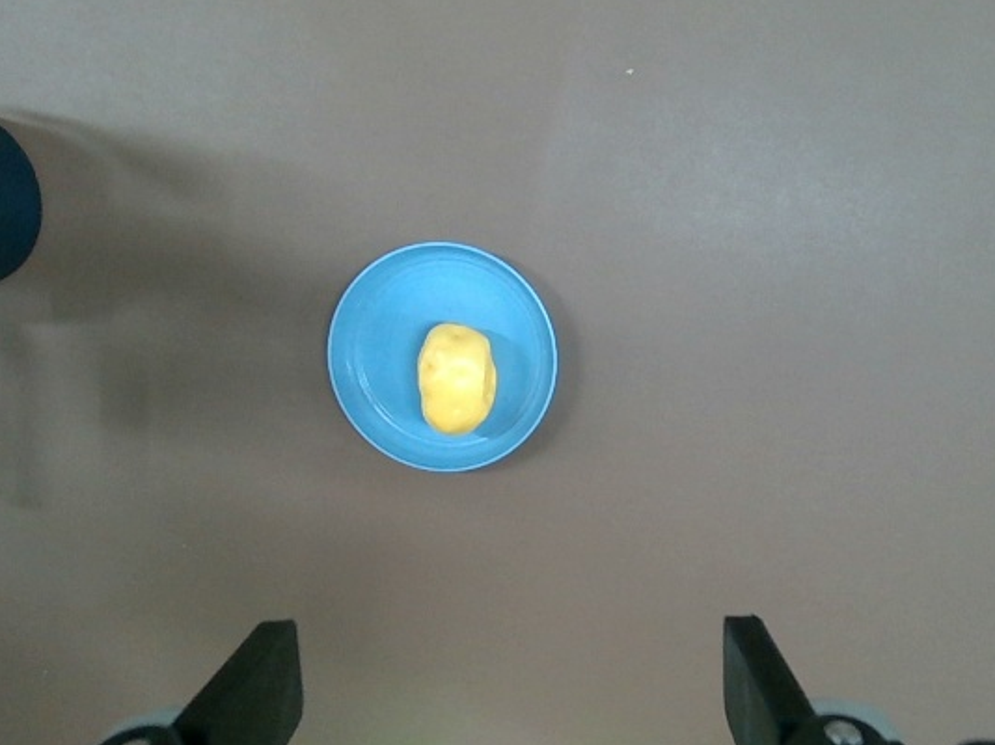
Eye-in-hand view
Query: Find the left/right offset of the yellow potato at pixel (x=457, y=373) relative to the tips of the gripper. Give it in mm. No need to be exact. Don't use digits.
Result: sixty-seven millimetres left
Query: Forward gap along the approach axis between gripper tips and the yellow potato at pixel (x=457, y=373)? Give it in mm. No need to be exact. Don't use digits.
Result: four hundred twenty-one millimetres
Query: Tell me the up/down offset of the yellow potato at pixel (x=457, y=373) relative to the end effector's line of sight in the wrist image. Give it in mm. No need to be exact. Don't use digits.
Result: seven millimetres up
